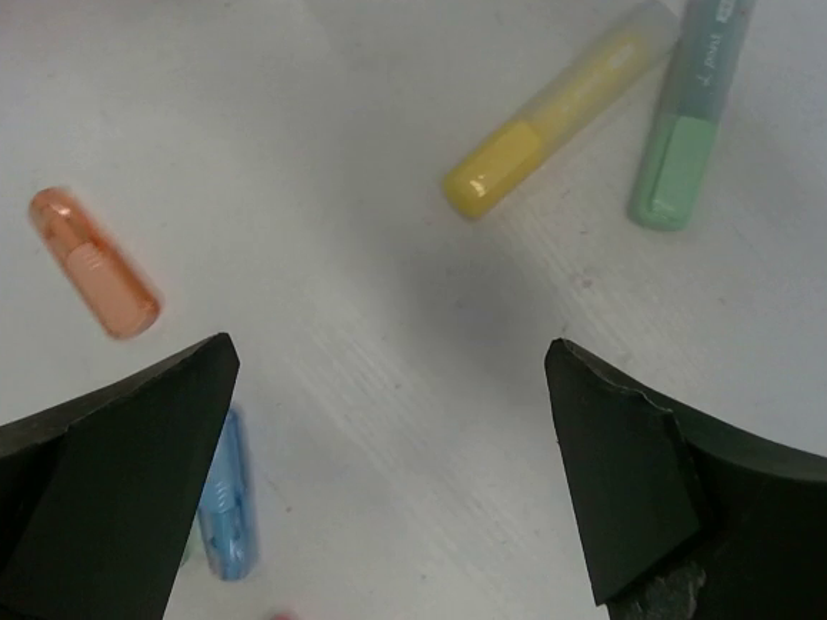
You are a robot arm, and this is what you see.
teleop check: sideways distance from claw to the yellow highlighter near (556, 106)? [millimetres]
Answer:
It's 66 mm to the right.
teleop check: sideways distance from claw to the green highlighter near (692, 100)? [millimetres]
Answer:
It's 120 mm to the right.
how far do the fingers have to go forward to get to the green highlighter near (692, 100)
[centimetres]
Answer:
Estimated 12.1 cm.
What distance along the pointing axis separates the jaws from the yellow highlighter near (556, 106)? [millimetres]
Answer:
127 mm or so.
